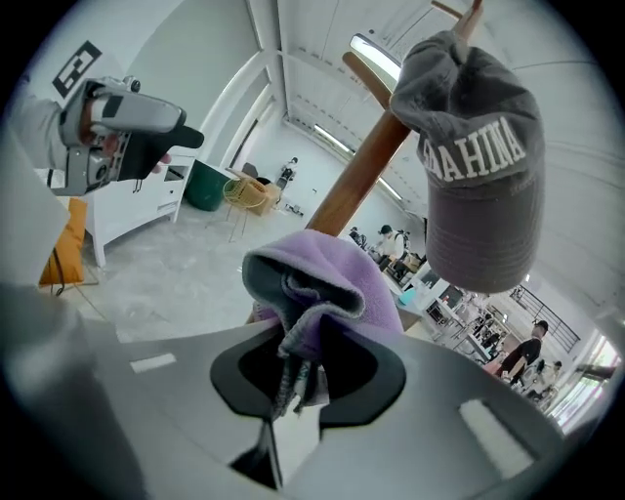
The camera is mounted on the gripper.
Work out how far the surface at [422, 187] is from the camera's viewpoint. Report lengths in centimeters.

321.4

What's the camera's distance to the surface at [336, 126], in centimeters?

310.2

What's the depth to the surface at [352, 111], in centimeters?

230.6

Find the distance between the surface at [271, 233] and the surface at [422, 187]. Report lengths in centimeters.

388.5

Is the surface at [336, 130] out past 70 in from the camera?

Yes

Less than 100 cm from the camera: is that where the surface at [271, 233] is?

No

